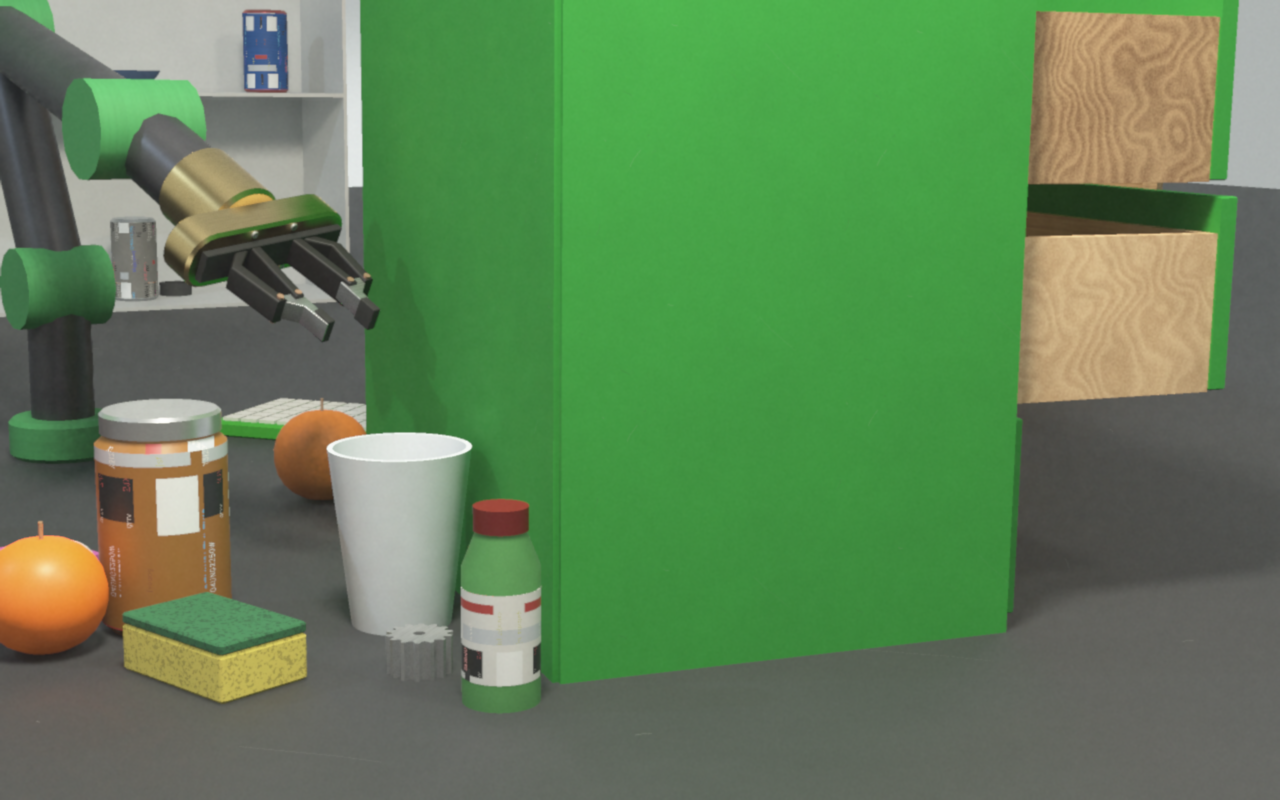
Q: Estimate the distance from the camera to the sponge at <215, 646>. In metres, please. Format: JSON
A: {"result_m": 0.953}
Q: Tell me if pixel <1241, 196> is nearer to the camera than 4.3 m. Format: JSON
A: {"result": false}
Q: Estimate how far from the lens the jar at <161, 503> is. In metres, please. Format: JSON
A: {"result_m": 1.048}
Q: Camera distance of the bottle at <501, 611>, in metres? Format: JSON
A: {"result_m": 0.940}
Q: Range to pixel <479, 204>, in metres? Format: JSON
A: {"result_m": 1.082}
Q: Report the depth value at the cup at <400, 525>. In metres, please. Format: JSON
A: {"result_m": 1.061}
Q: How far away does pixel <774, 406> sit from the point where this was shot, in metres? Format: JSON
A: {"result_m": 1.018}
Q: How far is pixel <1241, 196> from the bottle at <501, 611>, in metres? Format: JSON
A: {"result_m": 5.377}
